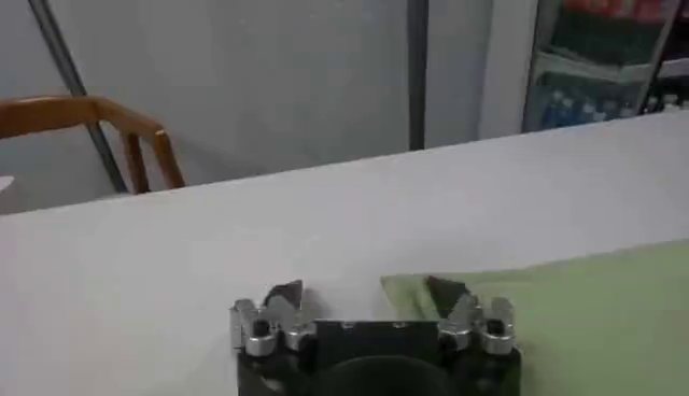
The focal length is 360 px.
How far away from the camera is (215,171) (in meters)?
1.442

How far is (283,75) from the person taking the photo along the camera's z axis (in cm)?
131.5

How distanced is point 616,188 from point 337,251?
0.832 feet

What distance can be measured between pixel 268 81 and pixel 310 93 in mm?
162

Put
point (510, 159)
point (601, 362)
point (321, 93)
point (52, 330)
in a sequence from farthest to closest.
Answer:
point (321, 93), point (510, 159), point (52, 330), point (601, 362)

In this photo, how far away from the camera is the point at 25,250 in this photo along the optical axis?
295 mm

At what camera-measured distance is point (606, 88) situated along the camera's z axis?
933 millimetres

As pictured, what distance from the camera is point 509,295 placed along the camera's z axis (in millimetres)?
217

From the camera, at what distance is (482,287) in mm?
223

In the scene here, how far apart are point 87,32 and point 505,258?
4.600 ft

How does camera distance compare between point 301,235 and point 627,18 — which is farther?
point 627,18

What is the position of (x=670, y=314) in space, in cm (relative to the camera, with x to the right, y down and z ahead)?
(18.1, 6.2, 19.7)

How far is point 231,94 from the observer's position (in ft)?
4.292

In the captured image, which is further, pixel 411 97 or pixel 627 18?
pixel 411 97

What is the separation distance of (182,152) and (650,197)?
1.411 meters

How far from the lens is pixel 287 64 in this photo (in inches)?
51.09

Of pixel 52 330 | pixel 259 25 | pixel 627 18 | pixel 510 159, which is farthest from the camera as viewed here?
pixel 259 25

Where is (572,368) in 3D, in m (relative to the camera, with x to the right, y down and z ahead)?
(0.112, 0.082, 0.174)

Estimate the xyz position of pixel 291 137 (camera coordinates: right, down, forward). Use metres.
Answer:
(-0.220, -0.265, 1.440)

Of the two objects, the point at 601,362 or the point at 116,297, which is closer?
the point at 601,362

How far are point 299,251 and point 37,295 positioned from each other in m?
0.186

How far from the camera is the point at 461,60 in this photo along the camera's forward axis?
4.647 ft

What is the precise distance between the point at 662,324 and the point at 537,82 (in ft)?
3.884
